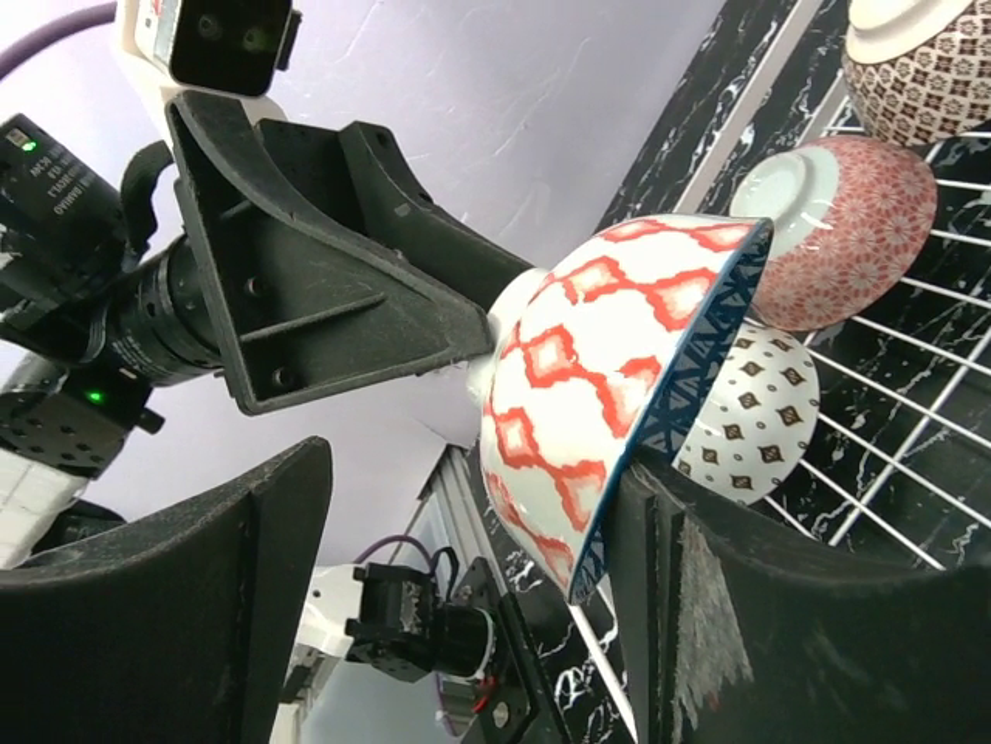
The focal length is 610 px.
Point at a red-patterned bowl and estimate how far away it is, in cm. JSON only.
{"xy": [847, 202], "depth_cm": 30.3}
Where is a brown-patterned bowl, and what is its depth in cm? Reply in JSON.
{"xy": [917, 55], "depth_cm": 29.5}
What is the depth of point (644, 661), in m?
0.11
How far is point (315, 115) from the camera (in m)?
0.64
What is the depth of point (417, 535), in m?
0.85
